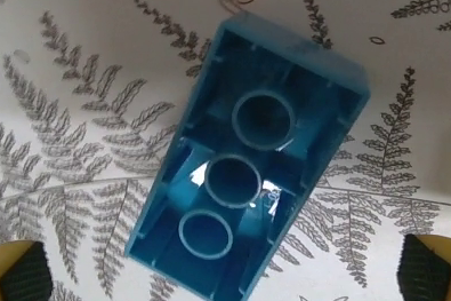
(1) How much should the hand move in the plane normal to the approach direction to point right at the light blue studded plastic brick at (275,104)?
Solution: It's 1.1 centimeters to the right and 2.7 centimeters up in the gripper's frame.
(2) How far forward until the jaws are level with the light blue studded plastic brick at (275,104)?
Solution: 1.7 centimeters in the pointing direction.
